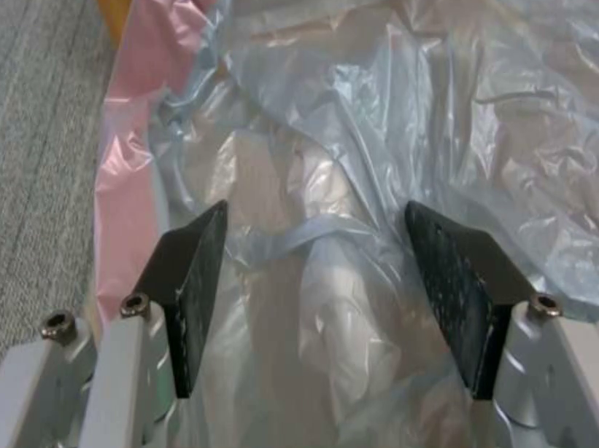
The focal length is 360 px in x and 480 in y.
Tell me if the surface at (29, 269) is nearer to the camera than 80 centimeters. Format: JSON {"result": true}
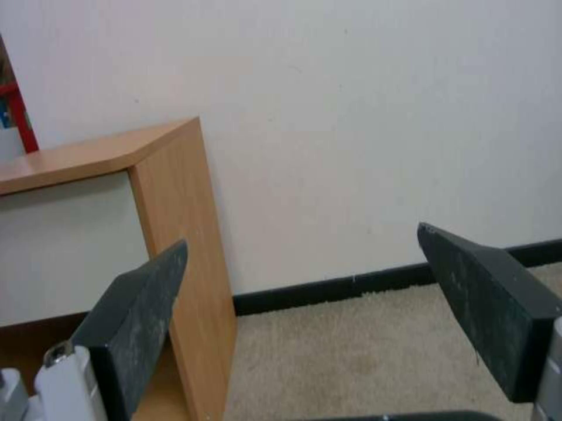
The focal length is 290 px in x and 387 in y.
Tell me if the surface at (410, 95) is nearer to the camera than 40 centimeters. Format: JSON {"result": false}
